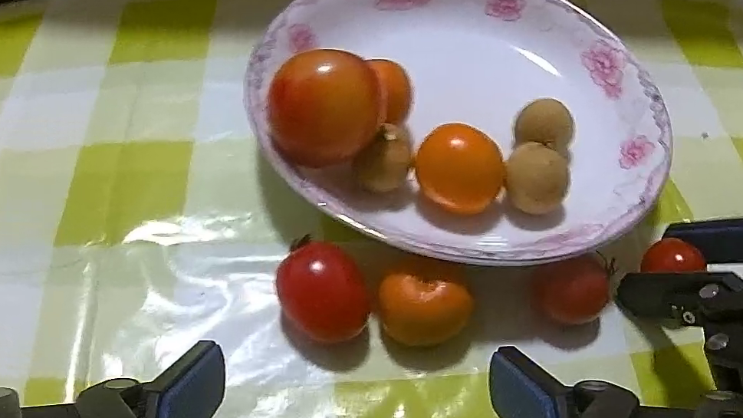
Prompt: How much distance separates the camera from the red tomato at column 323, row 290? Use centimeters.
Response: 18.6 cm

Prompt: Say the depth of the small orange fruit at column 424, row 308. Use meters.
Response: 0.188 m

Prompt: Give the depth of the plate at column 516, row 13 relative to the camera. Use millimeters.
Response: 287 mm

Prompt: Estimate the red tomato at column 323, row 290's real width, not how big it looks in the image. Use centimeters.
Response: 2.9 cm

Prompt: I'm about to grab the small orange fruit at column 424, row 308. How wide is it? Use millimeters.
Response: 33 mm

